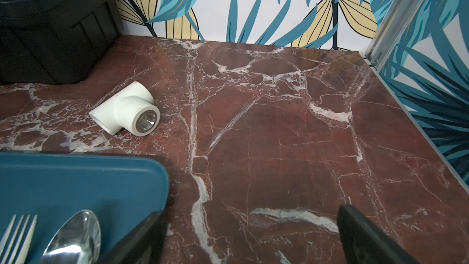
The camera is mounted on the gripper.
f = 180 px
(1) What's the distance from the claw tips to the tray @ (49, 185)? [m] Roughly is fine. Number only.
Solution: 0.21
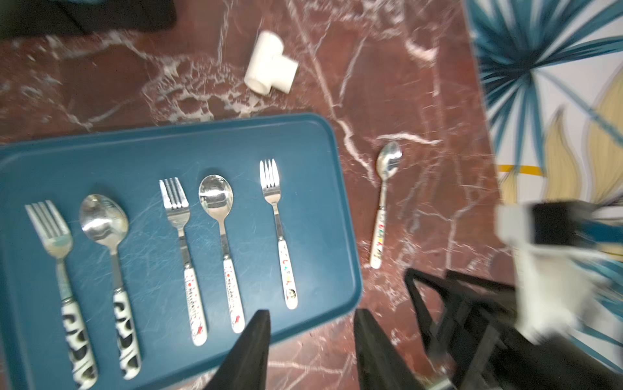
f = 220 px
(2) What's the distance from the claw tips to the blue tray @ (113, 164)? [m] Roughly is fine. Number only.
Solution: 0.28
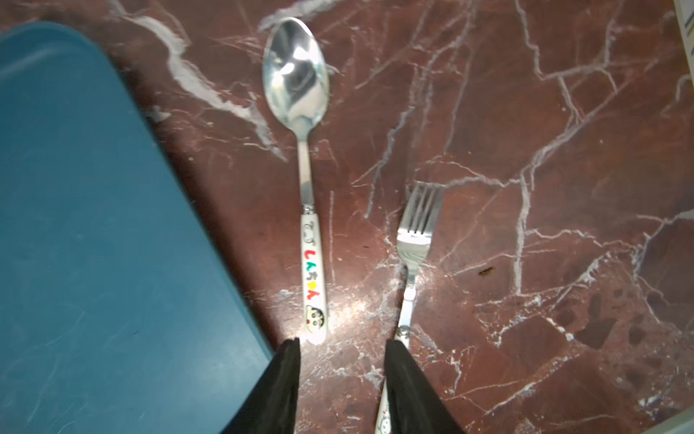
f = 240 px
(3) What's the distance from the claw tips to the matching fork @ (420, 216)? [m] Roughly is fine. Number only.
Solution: 0.10
